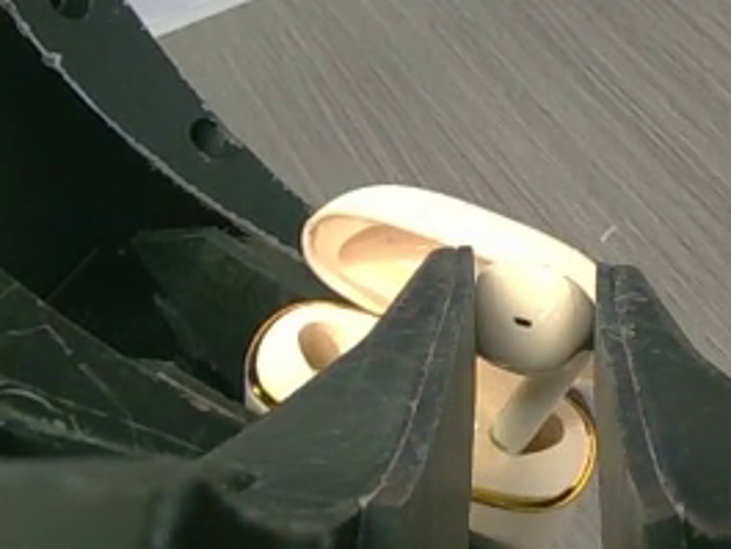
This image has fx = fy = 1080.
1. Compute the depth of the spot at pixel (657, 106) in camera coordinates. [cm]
52.6 centimeters
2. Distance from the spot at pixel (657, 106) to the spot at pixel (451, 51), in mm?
114 millimeters
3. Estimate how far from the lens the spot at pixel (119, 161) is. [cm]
18.2 centimeters
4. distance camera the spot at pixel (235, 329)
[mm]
189 millimeters
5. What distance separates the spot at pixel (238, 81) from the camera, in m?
0.568 meters
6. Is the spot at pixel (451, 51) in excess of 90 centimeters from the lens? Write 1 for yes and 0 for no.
0
